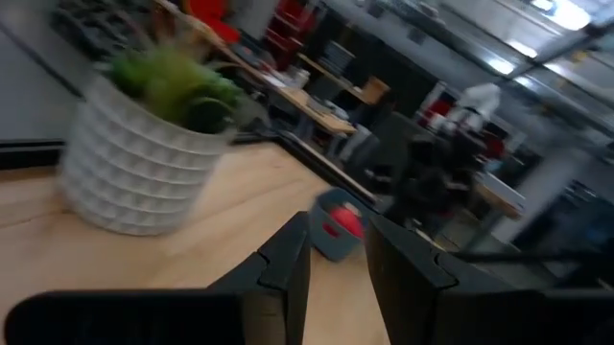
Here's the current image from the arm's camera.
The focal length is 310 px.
**Question:** Quick one: fingertip distance to the tub @ <330, 230>? Reply in plain English.
**Answer:** 14.0 in, roughly.

